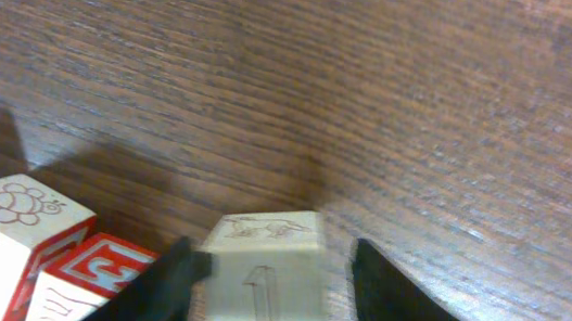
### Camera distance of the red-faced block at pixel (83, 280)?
about 9.7 cm

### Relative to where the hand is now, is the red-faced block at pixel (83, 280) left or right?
left

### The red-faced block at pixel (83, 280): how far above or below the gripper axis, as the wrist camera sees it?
0.8 cm down

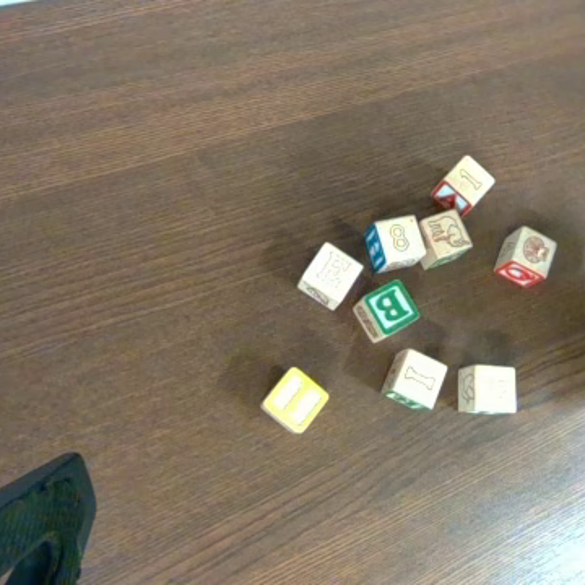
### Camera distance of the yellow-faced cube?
about 32.1 cm

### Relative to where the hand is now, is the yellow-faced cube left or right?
left

